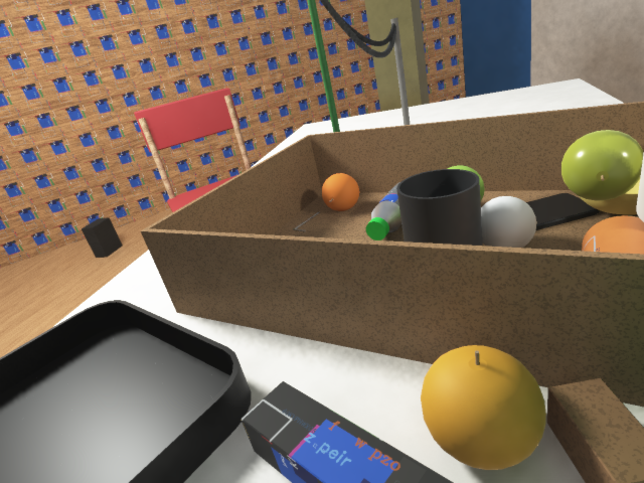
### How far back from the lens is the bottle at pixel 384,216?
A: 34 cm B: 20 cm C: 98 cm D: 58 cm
D

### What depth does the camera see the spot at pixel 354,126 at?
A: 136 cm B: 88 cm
A

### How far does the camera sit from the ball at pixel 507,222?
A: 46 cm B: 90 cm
A

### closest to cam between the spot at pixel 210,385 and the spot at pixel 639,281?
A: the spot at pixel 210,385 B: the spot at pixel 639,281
B

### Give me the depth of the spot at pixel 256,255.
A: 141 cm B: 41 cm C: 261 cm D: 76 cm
B

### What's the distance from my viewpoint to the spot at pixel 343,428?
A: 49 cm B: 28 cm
B

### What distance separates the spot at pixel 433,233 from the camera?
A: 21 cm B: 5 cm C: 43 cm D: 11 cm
C

